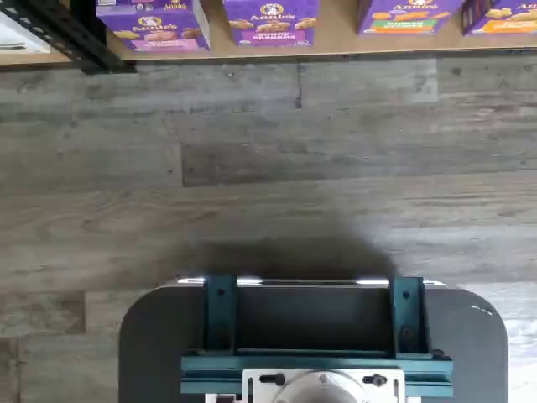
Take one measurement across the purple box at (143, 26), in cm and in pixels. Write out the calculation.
Actual size ≈ 14.0 cm
Endpoints: (106, 26), (200, 26)
Size in pixels = 200 − 106 = 94 px
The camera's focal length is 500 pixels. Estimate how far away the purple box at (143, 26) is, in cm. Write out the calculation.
Depth = focal length × actual size / size in pixels = 500 × 14.0 / 94 = 74.5 cm
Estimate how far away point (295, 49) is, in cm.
91.9
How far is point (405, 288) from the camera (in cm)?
62.2
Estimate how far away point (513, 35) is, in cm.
90.7
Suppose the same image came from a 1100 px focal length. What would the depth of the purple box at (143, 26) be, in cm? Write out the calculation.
Depth = focal length × actual size / size in pixels = 1100 × 14.0 / 94 = 163.8 cm
